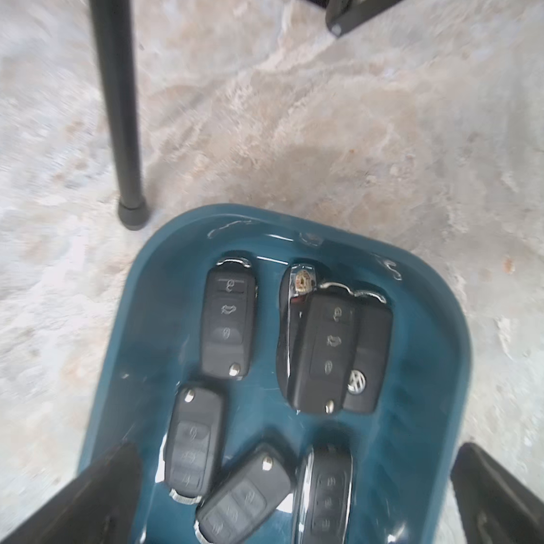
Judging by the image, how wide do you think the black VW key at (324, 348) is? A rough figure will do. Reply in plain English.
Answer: A grasp on the black VW key at (324, 348) requires a jaw opening of about 34 mm.
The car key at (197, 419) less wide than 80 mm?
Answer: Yes.
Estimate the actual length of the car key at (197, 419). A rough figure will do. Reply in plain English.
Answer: The span of the car key at (197, 419) along its longest direction is 72 mm.
